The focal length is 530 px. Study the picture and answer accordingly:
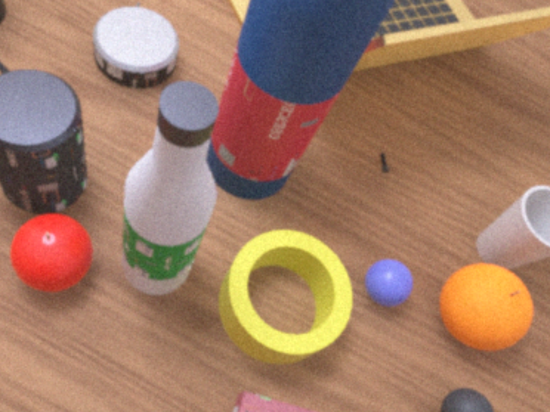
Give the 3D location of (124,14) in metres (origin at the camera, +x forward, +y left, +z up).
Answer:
(0.531, 0.154, 0.196)

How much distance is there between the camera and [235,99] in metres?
0.41

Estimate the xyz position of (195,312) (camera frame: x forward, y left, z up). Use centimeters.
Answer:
(45.1, 6.9, -9.2)

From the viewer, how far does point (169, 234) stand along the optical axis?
333mm

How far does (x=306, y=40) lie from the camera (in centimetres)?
32.8

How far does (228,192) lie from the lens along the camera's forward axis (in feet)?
1.67

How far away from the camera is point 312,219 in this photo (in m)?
0.53

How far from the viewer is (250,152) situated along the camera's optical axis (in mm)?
443

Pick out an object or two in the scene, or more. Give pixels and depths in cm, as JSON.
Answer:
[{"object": "can", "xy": [33, 139], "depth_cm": 36.2}]

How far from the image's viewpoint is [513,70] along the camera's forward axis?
27.89 inches

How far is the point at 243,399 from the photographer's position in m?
0.40
